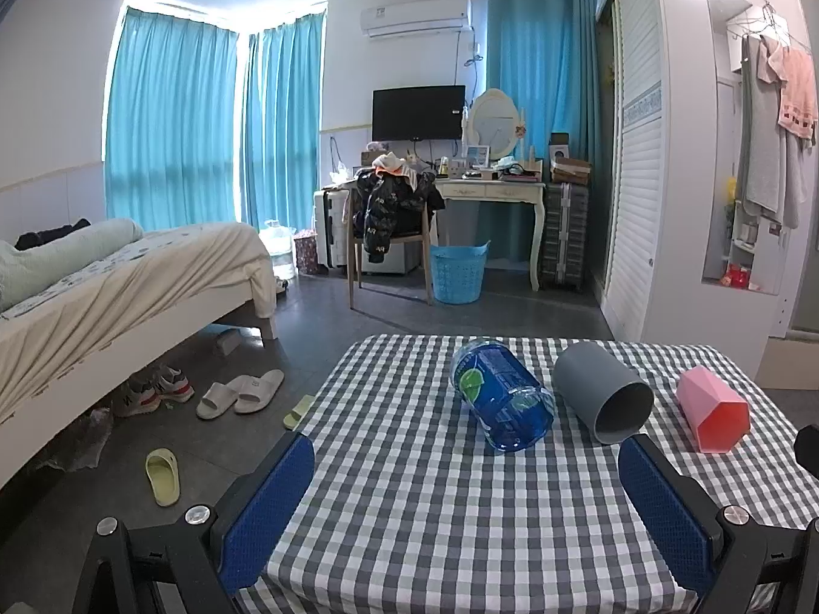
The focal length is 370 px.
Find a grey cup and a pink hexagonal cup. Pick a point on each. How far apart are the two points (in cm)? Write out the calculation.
Grey cup: at (602, 399), depth: about 31.2 cm
Pink hexagonal cup: at (716, 410), depth: about 29.3 cm
Offset across the image: about 11.9 cm
Depth offset = 31.2 - 29.3 = 1.9 cm
Straight-line distance = sqrt(offset across the image^2 + depth offset^2) = sqrt(11.9^2 + 1.9^2) = 12.1 cm
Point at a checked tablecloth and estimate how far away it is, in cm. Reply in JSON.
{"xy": [455, 522], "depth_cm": 25.4}
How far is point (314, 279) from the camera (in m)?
2.615
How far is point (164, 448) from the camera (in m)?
0.898
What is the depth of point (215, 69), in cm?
219.9
